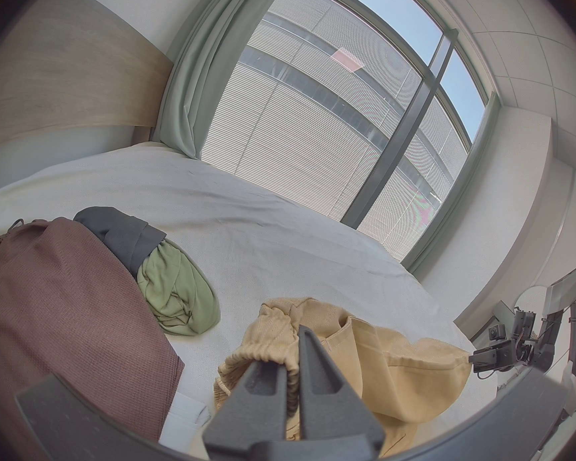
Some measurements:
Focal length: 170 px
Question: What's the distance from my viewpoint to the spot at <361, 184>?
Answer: Approximately 142.4 cm.

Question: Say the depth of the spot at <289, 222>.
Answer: Approximately 73.1 cm.

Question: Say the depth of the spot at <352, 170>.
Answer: Approximately 133.9 cm.

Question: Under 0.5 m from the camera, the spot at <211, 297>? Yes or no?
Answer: Yes.

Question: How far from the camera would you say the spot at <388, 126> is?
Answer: Approximately 121.7 cm.

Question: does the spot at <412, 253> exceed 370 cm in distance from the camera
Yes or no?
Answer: No.

